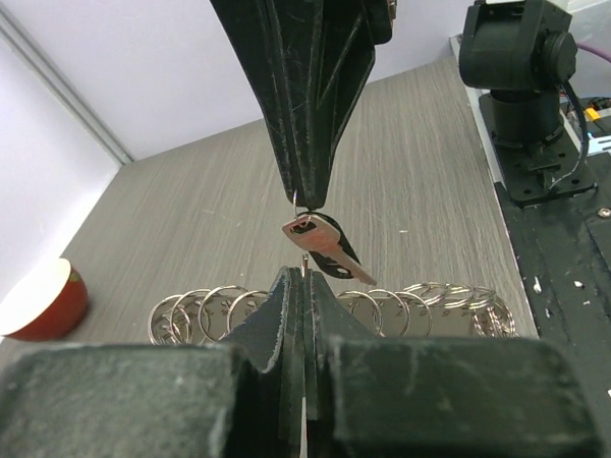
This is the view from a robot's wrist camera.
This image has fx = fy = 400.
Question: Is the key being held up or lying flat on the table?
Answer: Held up

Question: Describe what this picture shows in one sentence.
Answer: A black robot gripper holds a key by its head above a wood-grain table, with wire rings, a red round object and another piece of black robotic equipment around it.

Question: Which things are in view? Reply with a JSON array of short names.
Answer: ["black gripper fingers", "key", "wire rings", "red round object with a pale top", "wood-grain table", "black robot arm part", "cable"]

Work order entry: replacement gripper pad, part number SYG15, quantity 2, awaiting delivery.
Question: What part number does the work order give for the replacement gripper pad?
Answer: SYG15

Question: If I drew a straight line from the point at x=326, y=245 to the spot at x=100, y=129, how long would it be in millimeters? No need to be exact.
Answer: 863 mm.

